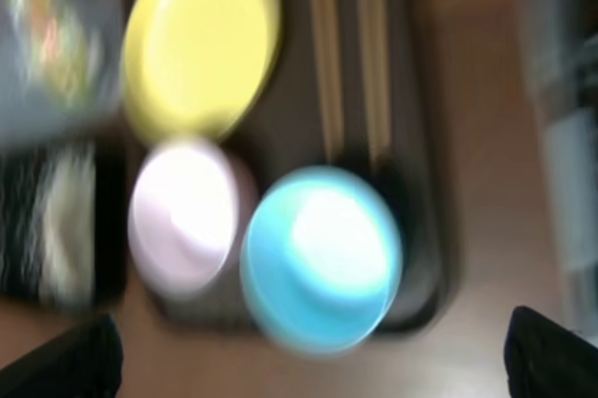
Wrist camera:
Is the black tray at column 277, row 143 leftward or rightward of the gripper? Left.
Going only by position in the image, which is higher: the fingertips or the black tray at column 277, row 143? The black tray at column 277, row 143.
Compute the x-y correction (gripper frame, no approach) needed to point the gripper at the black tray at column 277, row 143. 0.024 m to the left; 0.065 m down.
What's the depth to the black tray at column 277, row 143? 0.395 m.
